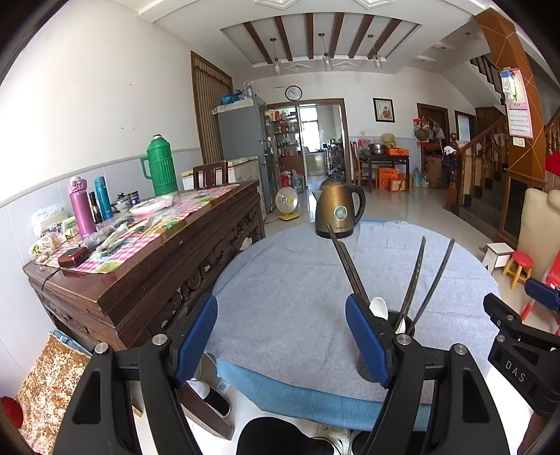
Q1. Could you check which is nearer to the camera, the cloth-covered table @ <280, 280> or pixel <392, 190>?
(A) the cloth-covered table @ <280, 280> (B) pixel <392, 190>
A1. A

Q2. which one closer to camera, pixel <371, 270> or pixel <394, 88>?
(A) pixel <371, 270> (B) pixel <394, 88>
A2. A

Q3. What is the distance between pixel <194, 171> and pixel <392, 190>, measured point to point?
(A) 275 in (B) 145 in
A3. B

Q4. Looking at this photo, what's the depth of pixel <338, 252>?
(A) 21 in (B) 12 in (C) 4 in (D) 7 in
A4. B

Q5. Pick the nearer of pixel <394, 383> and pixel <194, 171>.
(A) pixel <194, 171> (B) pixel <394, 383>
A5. B

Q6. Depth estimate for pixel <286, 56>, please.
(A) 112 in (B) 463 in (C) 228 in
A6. A

